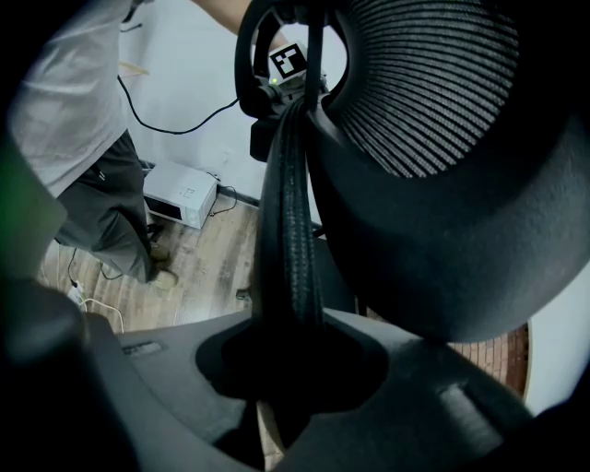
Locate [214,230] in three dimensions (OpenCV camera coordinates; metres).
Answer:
(-0.662, -0.038, 1.035)

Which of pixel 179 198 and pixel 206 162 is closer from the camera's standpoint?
pixel 179 198

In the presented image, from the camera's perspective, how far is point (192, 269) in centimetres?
84.2

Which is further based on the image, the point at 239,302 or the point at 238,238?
the point at 238,238

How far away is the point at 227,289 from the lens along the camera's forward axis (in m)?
0.913

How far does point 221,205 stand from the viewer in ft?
3.765

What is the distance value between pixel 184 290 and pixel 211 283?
194 millimetres

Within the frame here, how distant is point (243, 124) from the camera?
2.255 ft

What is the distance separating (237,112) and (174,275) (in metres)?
1.115

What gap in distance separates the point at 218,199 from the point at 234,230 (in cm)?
33.2

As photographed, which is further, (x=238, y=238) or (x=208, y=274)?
(x=238, y=238)

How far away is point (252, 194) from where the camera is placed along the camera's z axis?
3.959ft

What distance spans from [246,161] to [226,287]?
3.037ft

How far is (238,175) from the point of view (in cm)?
101.9

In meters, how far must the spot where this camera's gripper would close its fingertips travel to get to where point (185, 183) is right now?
1.083

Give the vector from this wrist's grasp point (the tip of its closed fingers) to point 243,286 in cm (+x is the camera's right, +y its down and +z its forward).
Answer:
(-38.7, 32.7, 87.3)

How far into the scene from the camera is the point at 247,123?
68.4 centimetres

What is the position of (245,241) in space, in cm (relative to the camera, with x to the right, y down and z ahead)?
(-42.4, 5.3, 113.2)

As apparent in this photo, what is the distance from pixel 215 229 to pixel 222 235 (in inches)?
3.26

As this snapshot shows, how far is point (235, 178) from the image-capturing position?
103.8 centimetres

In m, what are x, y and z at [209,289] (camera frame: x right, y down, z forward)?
(-0.605, 0.380, 0.850)

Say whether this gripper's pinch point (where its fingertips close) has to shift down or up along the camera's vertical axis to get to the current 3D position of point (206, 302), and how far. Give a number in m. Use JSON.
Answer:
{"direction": "down", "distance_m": 0.406}

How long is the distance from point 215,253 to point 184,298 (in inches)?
15.37

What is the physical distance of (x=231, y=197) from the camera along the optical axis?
121.3 centimetres
